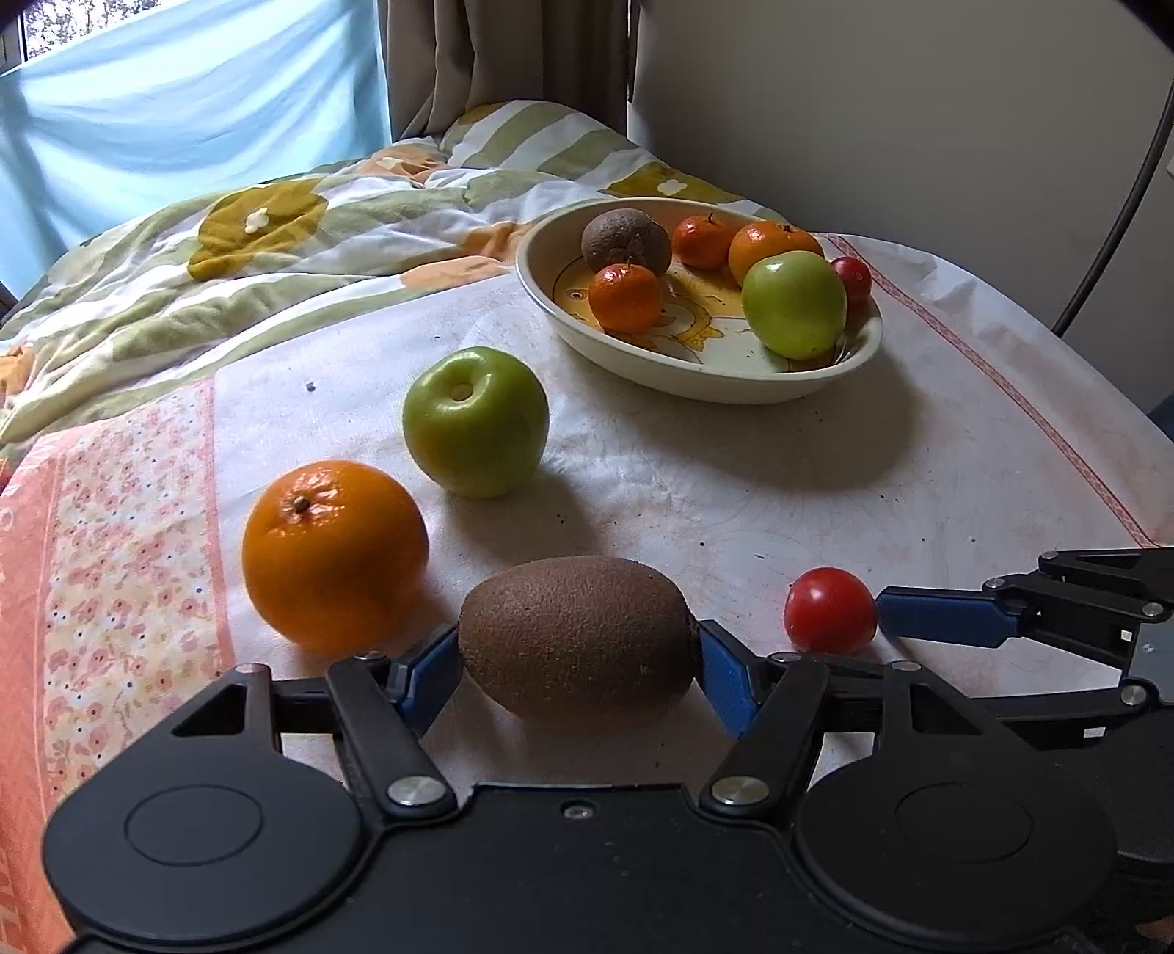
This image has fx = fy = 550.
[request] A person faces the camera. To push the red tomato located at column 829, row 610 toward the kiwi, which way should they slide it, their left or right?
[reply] right
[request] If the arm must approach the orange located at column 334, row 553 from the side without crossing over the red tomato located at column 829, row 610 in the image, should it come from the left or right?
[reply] left
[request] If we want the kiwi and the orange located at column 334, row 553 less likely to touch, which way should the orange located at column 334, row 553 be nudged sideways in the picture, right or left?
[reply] left
